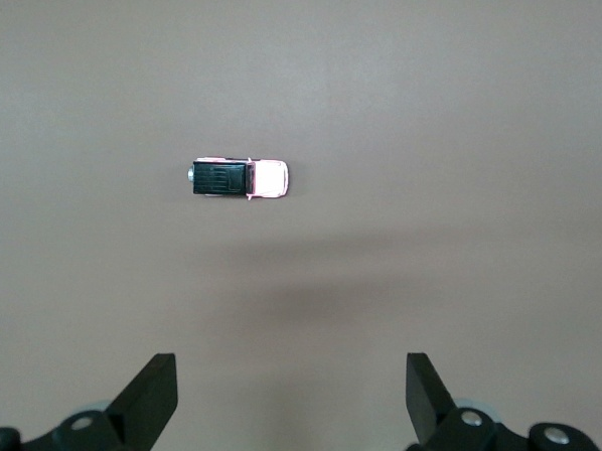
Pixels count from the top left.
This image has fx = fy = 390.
The along-axis distance from the fingertips to the jeep at pixel <240, 178> works out to 35.3 centimetres.
To point right at the jeep at pixel <240, 178>, I need to shift 9.1 centimetres to the left and 7.7 centimetres up.
